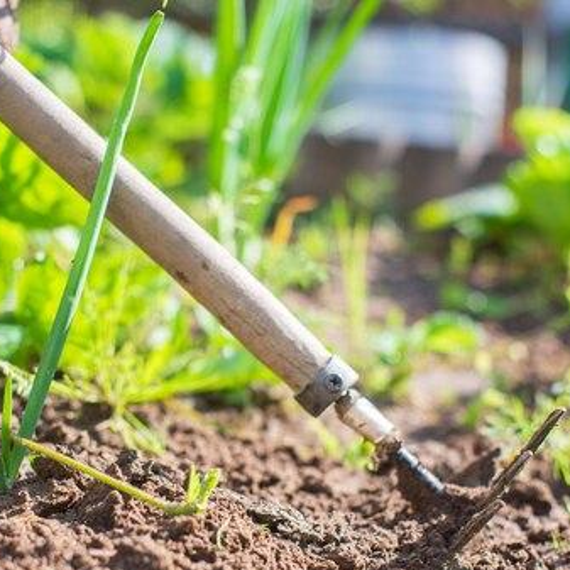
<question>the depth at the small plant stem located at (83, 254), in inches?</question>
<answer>45.5</answer>
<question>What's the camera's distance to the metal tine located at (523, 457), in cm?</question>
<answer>116.9</answer>
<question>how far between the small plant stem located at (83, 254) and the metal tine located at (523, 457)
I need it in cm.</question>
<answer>29.3</answer>
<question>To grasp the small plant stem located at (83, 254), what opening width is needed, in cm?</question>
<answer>0.9</answer>
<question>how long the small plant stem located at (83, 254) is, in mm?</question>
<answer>297</answer>
